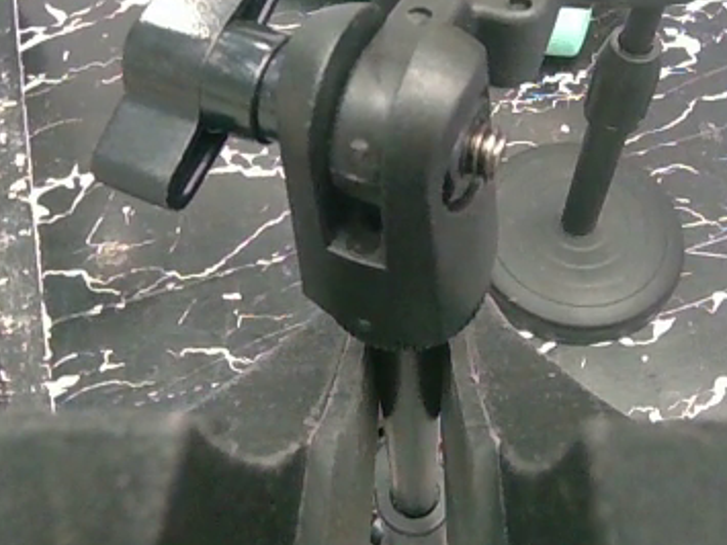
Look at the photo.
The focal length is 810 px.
The round-base stand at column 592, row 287 lies roughly 24.8 cm from the fingertips.
